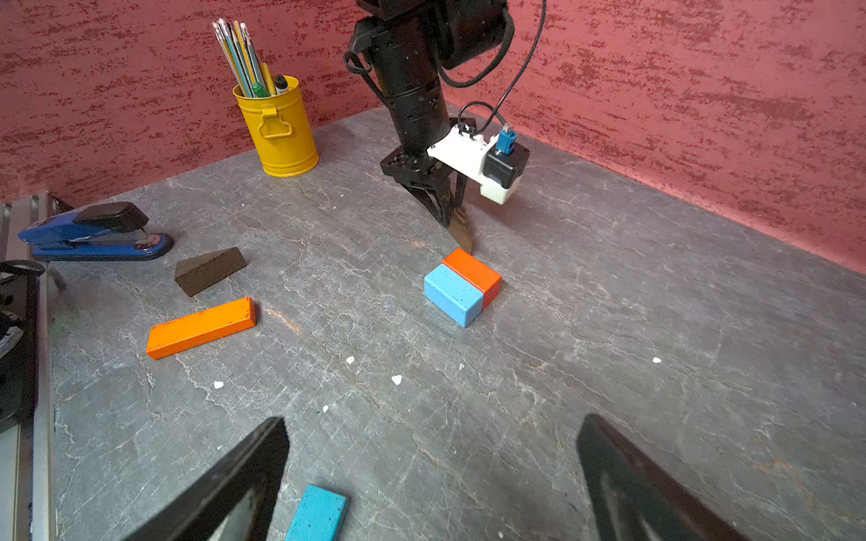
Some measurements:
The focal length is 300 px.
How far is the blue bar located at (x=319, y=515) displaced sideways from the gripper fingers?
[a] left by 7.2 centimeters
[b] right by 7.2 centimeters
[a]
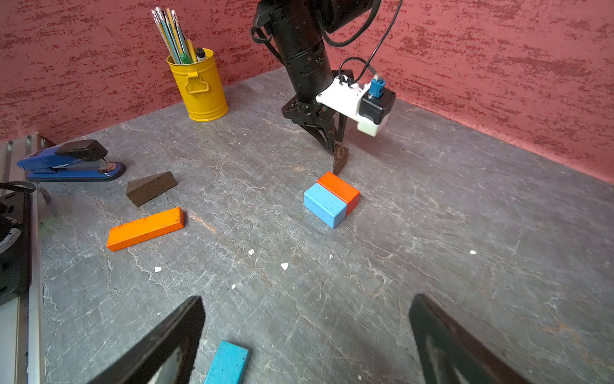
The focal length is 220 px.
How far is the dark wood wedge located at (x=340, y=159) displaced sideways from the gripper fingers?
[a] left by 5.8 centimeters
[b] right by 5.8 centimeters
[b]
